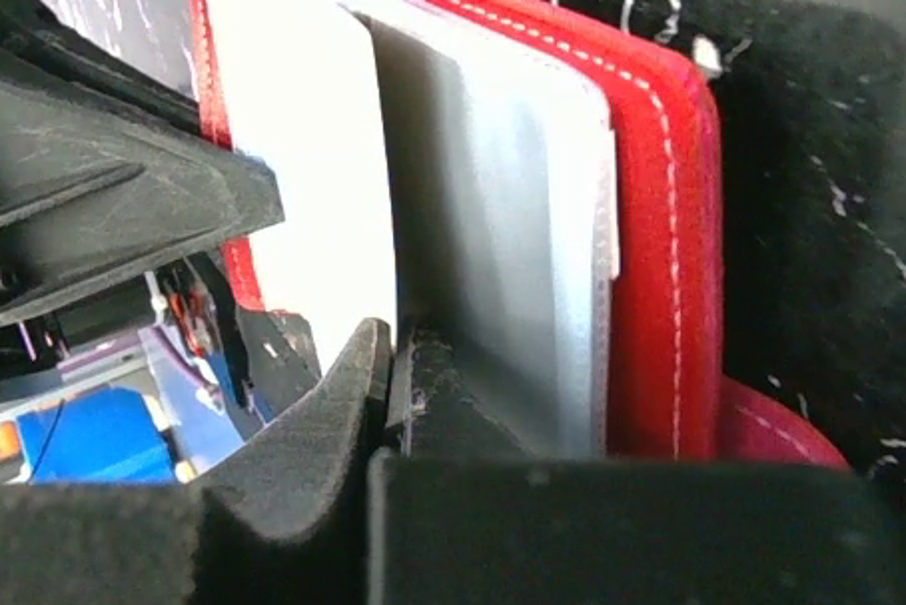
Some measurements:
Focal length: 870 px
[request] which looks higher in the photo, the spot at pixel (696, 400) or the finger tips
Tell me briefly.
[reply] The finger tips are higher in the photo.
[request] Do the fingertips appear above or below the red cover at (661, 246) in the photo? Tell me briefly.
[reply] The fingertips appear below the red cover at (661, 246) in the photo.
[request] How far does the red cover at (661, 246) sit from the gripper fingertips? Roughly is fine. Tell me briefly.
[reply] About 66 mm from the red cover at (661, 246).
